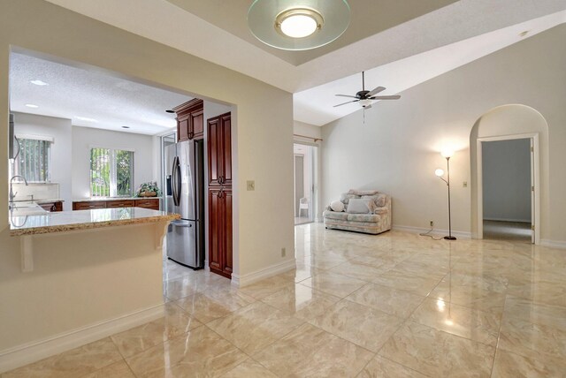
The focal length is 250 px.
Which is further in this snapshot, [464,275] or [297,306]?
[464,275]

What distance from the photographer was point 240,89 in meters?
2.95

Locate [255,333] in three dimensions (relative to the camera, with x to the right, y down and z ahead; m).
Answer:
(-0.22, 1.17, 2.04)

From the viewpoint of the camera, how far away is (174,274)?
3.51 metres

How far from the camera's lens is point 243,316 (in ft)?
7.58

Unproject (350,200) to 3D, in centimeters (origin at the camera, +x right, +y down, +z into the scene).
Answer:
(175, 29, 654)

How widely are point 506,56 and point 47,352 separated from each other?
7.66 m

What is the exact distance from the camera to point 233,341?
1938 millimetres

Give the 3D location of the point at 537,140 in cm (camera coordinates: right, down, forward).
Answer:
(473, -90, 471)

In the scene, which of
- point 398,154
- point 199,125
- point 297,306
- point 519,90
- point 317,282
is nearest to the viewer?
point 297,306

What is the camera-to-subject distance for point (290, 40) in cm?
150

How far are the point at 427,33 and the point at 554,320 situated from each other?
8.99 feet

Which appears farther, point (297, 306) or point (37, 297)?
point (297, 306)

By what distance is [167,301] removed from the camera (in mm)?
2641

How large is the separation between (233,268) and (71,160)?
199 inches

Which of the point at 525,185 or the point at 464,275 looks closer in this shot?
the point at 464,275

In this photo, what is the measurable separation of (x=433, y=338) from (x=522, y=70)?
18.0ft

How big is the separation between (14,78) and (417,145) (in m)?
7.35

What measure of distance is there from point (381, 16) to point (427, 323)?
2.65m

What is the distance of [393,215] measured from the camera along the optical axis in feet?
21.4

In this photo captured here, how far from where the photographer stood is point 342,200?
700 cm

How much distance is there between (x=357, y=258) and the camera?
412cm

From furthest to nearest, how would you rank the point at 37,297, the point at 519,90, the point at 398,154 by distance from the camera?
the point at 398,154
the point at 519,90
the point at 37,297
